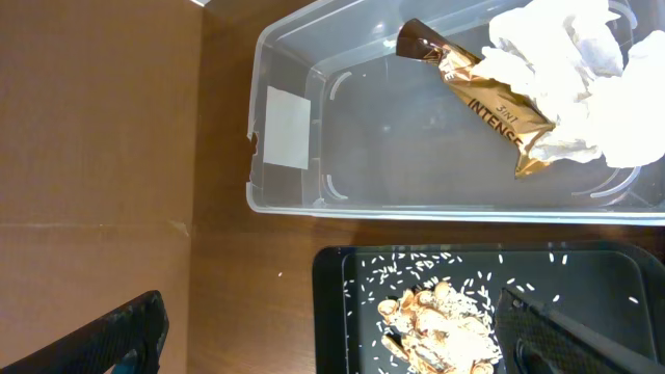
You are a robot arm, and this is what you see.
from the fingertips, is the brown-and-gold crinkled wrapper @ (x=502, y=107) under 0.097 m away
No
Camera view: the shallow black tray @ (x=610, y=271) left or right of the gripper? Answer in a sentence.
Horizontally, the shallow black tray @ (x=610, y=271) is offset from the gripper to the right.
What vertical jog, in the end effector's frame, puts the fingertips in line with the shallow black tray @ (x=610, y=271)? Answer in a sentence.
In the gripper frame, the vertical correction needed to align with the shallow black tray @ (x=610, y=271) is 3 in down.
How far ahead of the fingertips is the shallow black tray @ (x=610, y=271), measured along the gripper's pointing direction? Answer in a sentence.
The gripper's remaining advance to be level with the shallow black tray @ (x=610, y=271) is 4 in.
